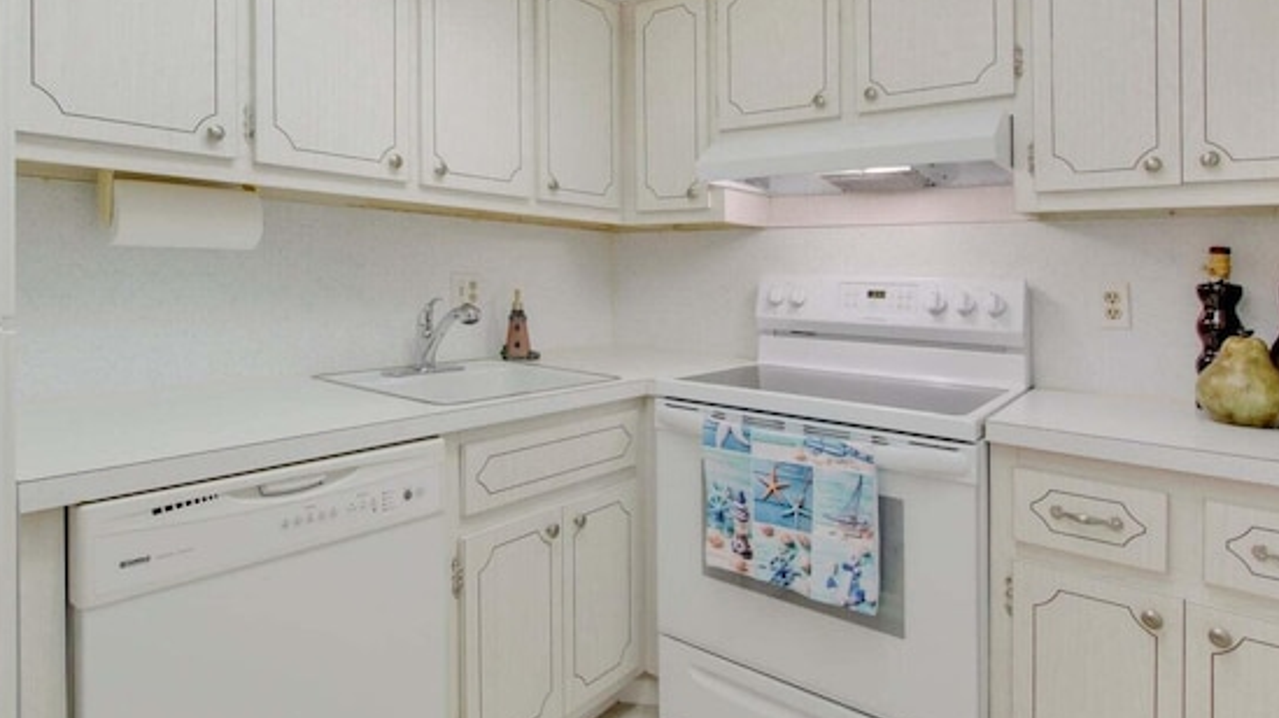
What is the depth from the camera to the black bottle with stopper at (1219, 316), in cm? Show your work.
Edge pixels: (1210, 246), (1211, 361)
True size parallel to the image plane ~ 25.9 cm
Size in pixels = sqrt((1211 - 1210)**2 + (361 - 246)**2) = 115 px
Focal length ~ 740 px
Distance from the camera = focal length * true size / size in pixels = 740 * 25.9 / 115 = 166.7 cm
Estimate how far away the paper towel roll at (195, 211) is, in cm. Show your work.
Edge pixels: (109, 213), (263, 223)
True size parallel to the image plane ~ 33.5 cm
Size in pixels = sqrt((263 - 109)**2 + (223 - 213)**2) = 154 px
Distance from the camera = focal length * true size / size in pixels = 740 * 33.5 / 154 = 161.0 cm
